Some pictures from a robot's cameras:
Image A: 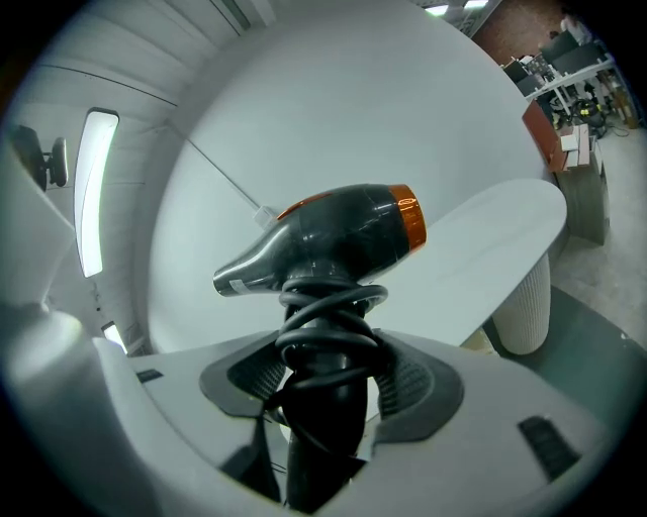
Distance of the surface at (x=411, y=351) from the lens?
6.4 cm
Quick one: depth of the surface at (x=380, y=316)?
42.7 cm
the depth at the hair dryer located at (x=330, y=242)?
10.5 cm
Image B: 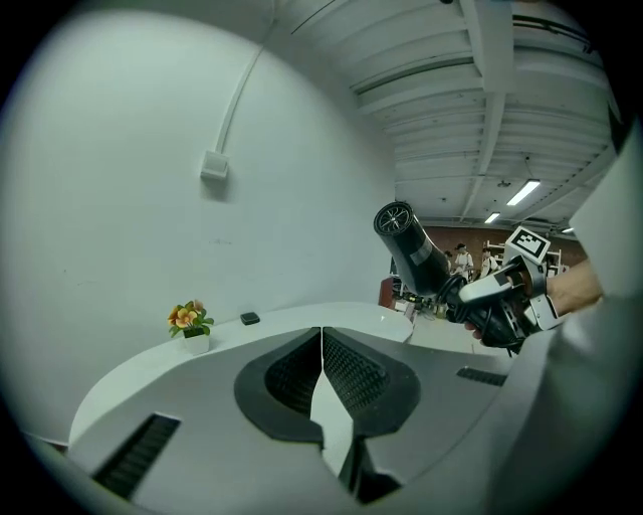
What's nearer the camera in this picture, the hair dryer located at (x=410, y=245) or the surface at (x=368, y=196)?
the hair dryer located at (x=410, y=245)
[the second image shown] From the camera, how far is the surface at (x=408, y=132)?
142.7 cm
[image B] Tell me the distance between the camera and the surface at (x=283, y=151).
61.0 cm
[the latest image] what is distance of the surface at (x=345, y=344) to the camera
8.1 cm
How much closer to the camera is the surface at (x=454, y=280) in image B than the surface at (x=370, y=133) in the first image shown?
36.8 cm
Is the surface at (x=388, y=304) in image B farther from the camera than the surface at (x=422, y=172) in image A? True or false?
true
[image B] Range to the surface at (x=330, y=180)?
85.9 cm
